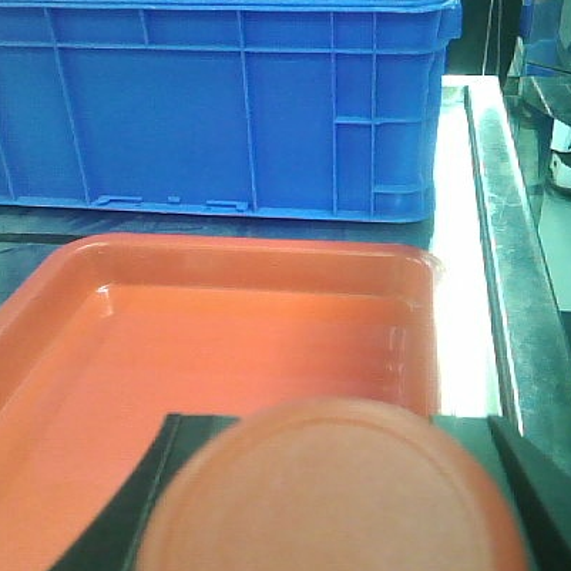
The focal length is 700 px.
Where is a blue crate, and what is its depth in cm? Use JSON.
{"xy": [197, 106], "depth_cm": 52.2}
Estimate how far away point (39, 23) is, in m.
0.502
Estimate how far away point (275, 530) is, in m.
0.076
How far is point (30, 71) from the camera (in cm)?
52.3
